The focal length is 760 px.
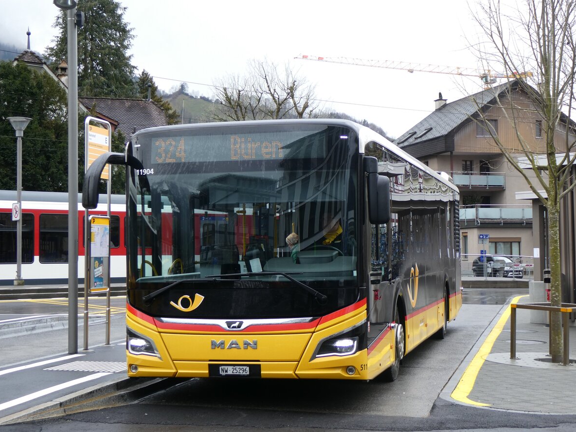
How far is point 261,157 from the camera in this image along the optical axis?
747cm

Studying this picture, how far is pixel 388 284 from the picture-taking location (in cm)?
843

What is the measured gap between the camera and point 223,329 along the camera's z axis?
23.5 ft

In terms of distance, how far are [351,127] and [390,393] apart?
2964 mm

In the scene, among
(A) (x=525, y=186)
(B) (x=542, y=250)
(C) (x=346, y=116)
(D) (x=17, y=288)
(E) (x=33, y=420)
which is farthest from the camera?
(A) (x=525, y=186)

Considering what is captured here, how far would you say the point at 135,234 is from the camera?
7.61 metres

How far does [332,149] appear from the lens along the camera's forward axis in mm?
7410

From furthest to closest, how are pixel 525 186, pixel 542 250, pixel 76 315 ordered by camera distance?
pixel 525 186 → pixel 542 250 → pixel 76 315

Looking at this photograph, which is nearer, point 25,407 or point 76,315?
point 25,407

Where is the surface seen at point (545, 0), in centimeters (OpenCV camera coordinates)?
(345, -289, 1024)

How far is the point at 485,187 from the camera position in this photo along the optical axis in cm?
5690

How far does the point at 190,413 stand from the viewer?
23.8ft

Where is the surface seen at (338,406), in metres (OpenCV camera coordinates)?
(0.51, 1.91, 7.61)

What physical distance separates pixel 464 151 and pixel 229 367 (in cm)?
5136

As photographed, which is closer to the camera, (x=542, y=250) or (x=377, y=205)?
(x=377, y=205)

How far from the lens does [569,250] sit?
48.9 ft

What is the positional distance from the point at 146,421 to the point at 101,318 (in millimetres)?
11059

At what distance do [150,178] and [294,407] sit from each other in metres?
2.70

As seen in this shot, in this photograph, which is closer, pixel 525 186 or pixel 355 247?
pixel 355 247

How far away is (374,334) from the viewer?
24.8 ft

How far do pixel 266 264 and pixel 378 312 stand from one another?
4.49 ft

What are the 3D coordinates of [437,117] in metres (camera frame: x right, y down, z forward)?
(12.06, -7.94, 61.46)

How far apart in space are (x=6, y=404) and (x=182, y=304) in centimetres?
189
